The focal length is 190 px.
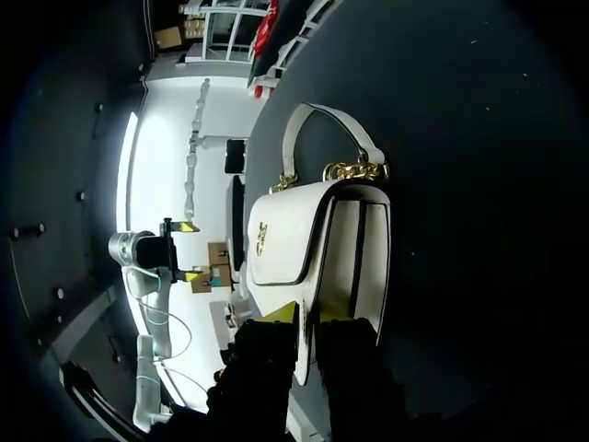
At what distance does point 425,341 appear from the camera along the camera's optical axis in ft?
0.279

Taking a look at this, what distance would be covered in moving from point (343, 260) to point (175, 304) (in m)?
3.309

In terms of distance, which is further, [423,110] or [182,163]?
[182,163]

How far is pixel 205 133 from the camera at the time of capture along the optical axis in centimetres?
253.7

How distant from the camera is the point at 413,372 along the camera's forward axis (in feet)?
0.285

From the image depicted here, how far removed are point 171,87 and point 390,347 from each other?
3.921 m

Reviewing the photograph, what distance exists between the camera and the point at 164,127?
213.5 cm

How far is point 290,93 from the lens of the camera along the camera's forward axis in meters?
0.280

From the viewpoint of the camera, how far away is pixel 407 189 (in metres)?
0.104

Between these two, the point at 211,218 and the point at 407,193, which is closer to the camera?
the point at 407,193

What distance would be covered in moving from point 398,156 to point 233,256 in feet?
4.474

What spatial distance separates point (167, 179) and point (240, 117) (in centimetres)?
154.6

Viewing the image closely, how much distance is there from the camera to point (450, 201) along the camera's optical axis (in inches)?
3.08

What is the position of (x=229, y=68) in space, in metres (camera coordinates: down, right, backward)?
(-2.768, -1.306, -2.336)

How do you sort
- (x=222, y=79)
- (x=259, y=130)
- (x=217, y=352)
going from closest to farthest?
1. (x=259, y=130)
2. (x=222, y=79)
3. (x=217, y=352)

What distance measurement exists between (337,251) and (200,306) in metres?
3.249

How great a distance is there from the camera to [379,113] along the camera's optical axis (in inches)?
4.62

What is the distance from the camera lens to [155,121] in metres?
2.046

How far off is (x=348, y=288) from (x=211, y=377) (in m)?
4.228

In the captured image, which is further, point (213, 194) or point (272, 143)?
point (213, 194)

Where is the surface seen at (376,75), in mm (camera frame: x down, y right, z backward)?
(-120, 57, -111)

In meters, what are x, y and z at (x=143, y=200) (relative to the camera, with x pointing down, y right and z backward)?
(-0.411, -2.385, -2.114)

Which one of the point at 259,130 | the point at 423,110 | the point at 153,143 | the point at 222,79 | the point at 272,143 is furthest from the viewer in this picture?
the point at 222,79
